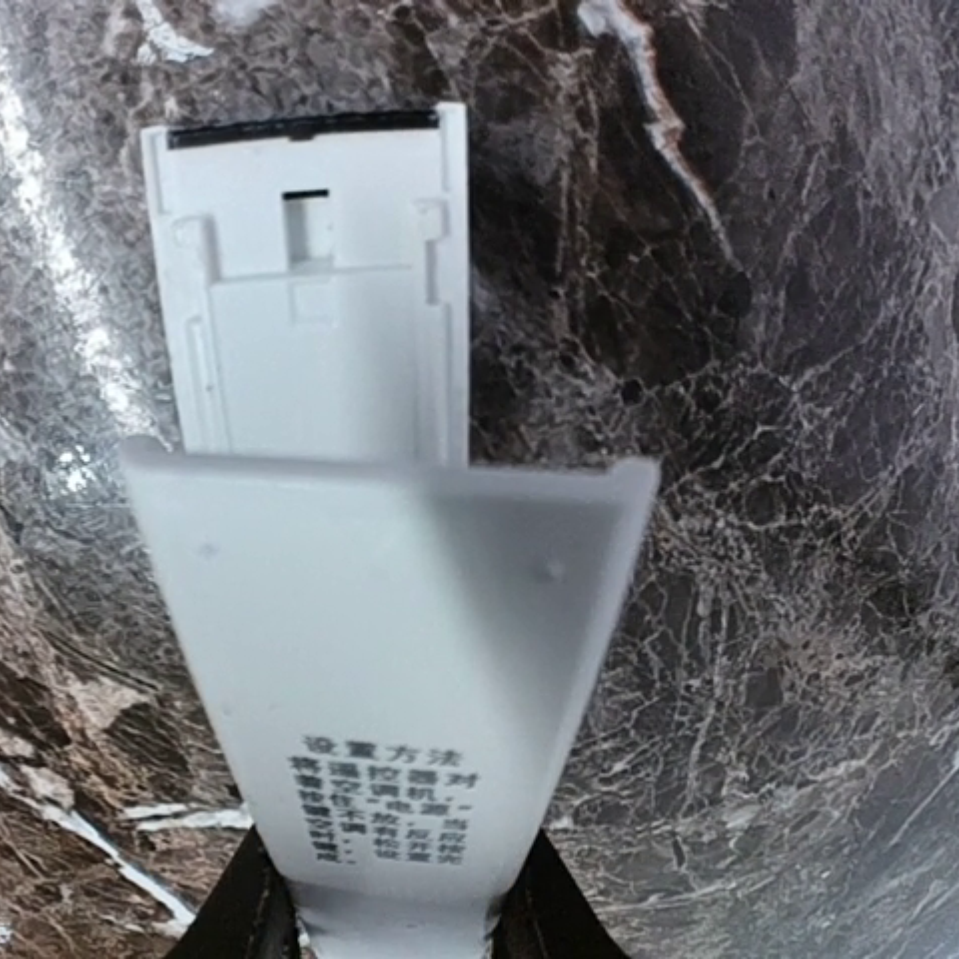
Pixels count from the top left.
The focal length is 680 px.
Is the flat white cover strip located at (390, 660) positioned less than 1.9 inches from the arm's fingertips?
No
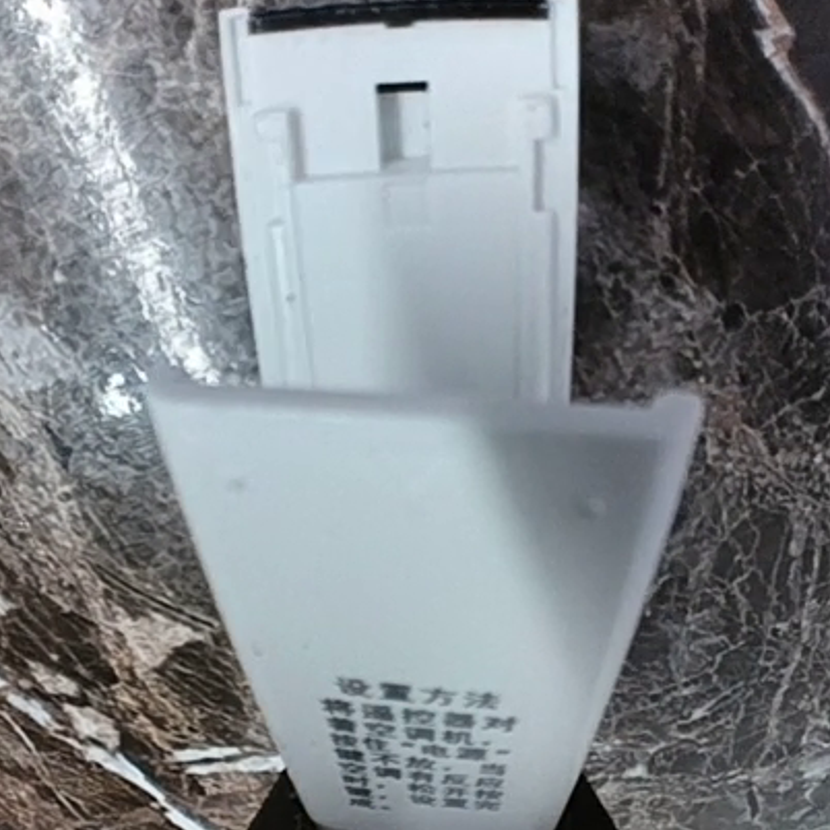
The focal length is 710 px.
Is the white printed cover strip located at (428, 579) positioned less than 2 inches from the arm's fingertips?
No
